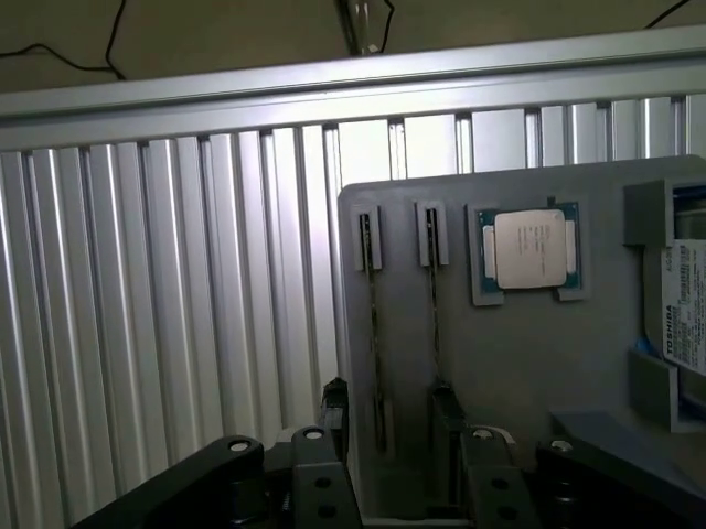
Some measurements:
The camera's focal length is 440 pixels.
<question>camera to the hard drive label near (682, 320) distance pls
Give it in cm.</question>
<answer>Its depth is about 20.5 cm.</answer>
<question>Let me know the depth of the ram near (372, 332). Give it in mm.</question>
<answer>About 256 mm from the camera.</answer>
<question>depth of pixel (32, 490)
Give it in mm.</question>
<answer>It's roughly 296 mm from the lens.</answer>
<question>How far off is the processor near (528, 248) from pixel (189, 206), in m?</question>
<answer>It comes to 0.206 m.</answer>
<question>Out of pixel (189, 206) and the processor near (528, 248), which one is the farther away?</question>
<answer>The more distant is pixel (189, 206).</answer>
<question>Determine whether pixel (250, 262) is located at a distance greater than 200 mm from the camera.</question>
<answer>Yep.</answer>
